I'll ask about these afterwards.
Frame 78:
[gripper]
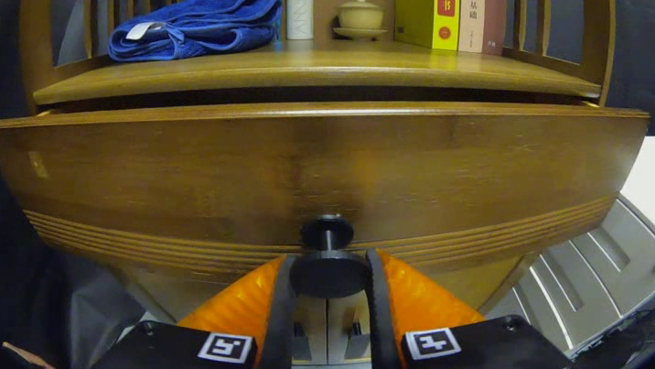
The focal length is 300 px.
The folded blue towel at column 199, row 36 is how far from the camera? 23.5 cm.
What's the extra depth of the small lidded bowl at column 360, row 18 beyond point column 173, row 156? 26.1 cm.
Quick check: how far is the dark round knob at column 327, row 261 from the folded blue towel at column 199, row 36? 26.2 cm.
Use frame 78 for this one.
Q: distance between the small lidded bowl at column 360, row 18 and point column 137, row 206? 43.7 cm.
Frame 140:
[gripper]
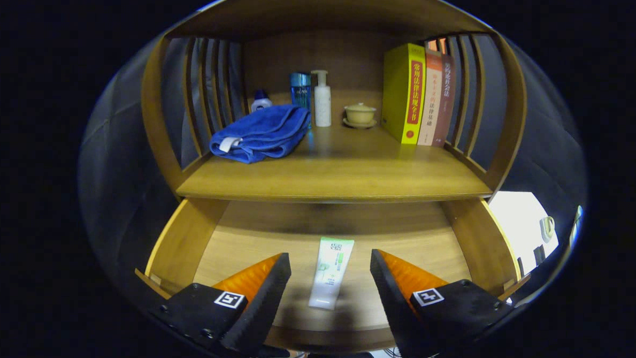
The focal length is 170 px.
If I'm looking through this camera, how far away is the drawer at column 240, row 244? 26.6 cm.
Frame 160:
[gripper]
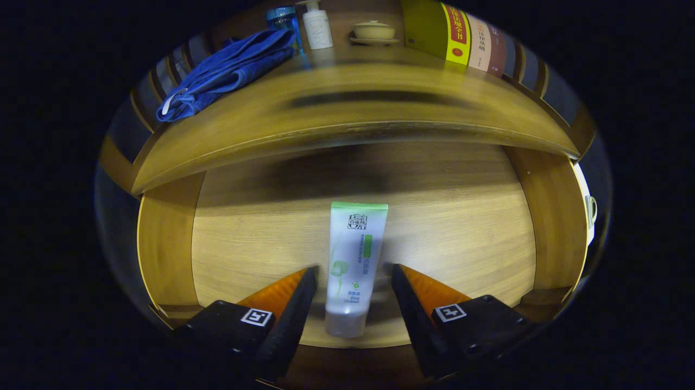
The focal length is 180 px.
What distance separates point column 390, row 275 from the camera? 14.4 cm.
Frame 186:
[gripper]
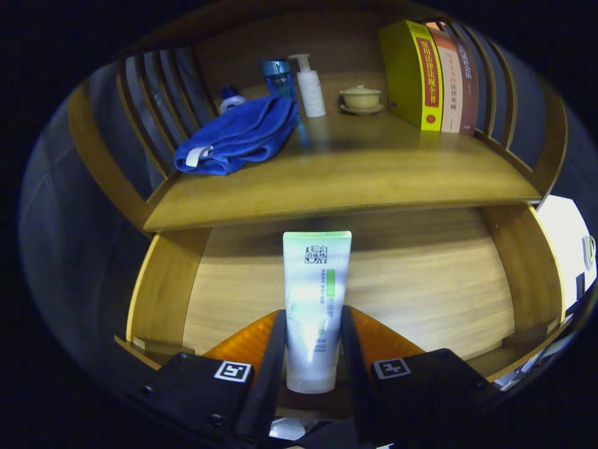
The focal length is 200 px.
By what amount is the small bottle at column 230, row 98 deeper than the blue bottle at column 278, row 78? 5.5 cm.
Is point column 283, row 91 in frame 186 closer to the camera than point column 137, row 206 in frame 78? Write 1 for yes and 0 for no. 0
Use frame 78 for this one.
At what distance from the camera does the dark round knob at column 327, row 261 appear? 12.8 cm.
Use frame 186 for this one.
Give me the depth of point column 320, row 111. 35.9 cm.
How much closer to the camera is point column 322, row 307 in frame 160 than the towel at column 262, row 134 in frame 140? 15.7 cm.
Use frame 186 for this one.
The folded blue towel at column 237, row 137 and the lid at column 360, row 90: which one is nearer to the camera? The folded blue towel.
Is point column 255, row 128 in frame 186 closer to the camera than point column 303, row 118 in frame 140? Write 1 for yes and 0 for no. 1
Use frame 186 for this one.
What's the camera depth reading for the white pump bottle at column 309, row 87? 30.9 cm.
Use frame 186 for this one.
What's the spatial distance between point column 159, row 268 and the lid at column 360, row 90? 49.1 cm.
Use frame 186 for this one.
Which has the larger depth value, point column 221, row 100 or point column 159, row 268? Point column 221, row 100.
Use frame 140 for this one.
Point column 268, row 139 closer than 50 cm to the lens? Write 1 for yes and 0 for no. 1
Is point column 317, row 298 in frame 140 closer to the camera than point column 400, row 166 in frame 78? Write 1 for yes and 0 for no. 0
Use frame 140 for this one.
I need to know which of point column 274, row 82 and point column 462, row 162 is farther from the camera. Point column 274, row 82.
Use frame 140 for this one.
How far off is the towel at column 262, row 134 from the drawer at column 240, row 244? 23.0 cm.
